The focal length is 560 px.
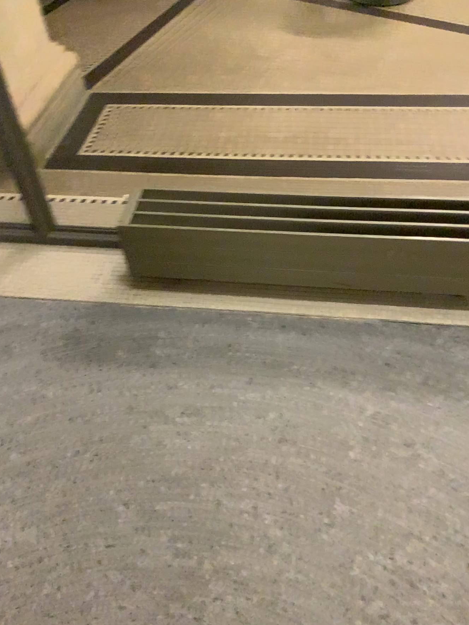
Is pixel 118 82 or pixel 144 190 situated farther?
pixel 118 82

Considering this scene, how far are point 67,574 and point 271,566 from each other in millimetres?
460

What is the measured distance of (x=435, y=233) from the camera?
1562 millimetres

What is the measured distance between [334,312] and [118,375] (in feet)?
2.28

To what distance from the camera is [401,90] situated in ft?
9.07

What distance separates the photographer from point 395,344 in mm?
1669

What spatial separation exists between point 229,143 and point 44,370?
1.40 meters

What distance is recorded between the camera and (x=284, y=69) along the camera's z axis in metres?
3.00

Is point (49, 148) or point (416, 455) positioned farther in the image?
point (49, 148)

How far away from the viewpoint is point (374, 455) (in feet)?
4.70

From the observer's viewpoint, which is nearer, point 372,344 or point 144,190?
point 372,344

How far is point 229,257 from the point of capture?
1693 mm

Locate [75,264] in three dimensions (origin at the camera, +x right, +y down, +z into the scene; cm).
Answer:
(-56, -17, 198)

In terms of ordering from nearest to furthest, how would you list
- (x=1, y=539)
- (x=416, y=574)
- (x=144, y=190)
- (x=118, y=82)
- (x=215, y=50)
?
(x=416, y=574)
(x=1, y=539)
(x=144, y=190)
(x=118, y=82)
(x=215, y=50)

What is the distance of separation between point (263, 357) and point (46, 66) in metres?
1.96

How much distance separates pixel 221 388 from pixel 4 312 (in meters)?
0.80

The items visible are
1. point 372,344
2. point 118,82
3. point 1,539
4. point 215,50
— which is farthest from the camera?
point 215,50

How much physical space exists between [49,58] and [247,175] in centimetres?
126

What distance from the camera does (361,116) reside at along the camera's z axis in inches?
103

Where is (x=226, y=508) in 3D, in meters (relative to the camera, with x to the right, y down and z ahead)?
(-0.02, 0.47, 1.36)

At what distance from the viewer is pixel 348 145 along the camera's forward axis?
2453 mm

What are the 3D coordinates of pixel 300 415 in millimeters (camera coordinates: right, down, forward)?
(179, 280, 1527)

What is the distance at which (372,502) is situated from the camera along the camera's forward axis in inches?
53.1
